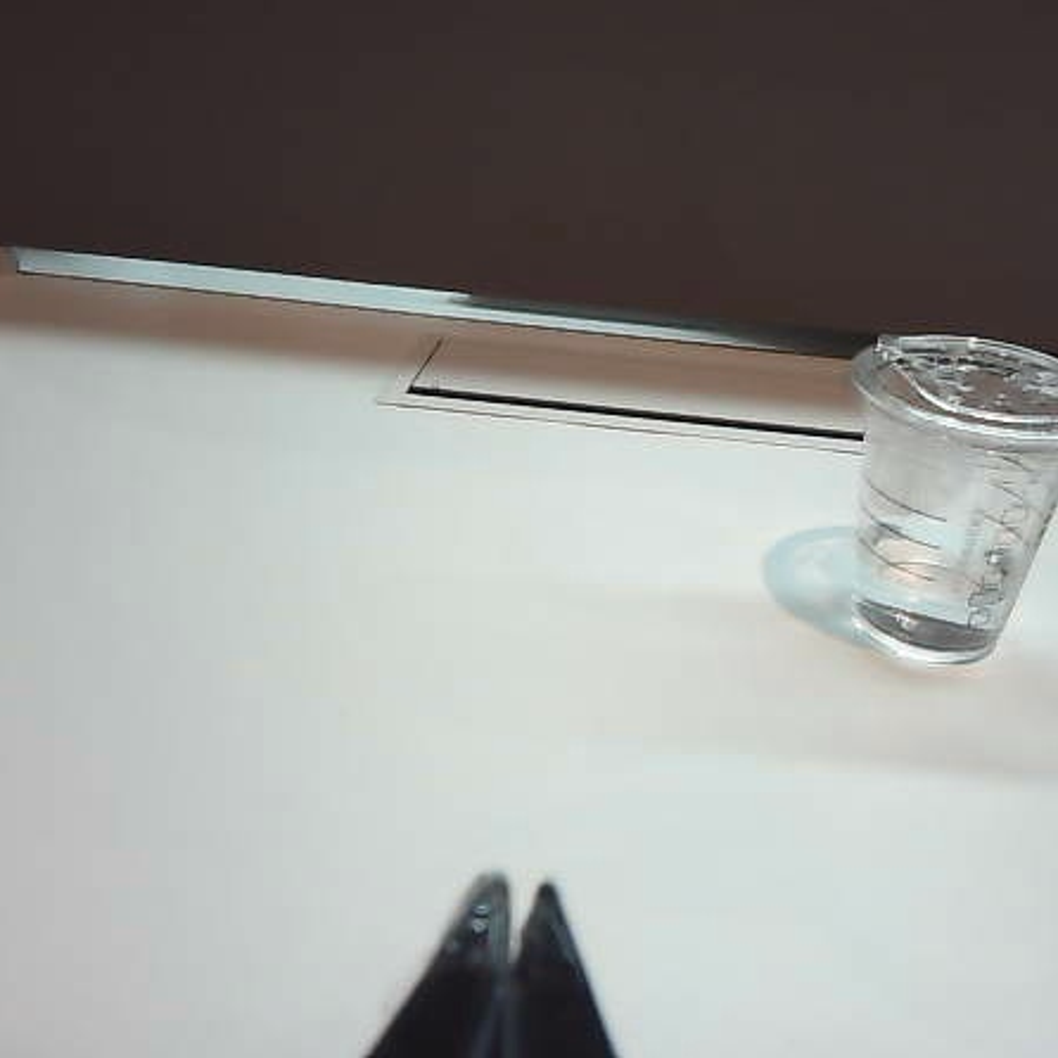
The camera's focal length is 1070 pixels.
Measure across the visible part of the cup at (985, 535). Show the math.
Physical size ≈ 12.4 cm
Endpoints: (985, 340), (985, 655)
Size in the image = 655 − 340 = 315 px
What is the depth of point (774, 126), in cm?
65.7
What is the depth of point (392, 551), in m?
0.466
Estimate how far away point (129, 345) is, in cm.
65.3
